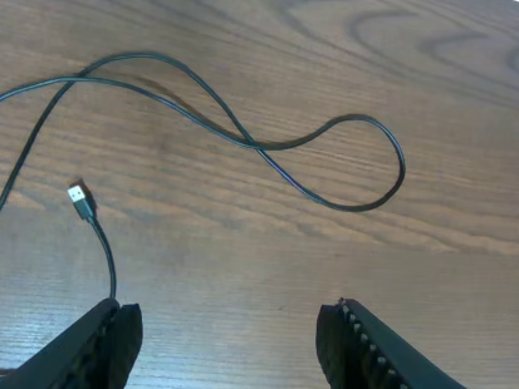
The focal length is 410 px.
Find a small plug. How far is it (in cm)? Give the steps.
Location: (81, 195)
Opposite edges: (74, 183), (92, 219)
Apparent size = sqrt((92 - 74)^2 + (219 - 183)^2) = 40 px
Actual size: about 3.6 cm
Depth = focal length * actual size / apparent size = 410 * 3.6 / 40 = 36.9 cm
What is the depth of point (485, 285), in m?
0.48
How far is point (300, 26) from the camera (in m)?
0.46
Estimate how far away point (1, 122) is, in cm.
35.7
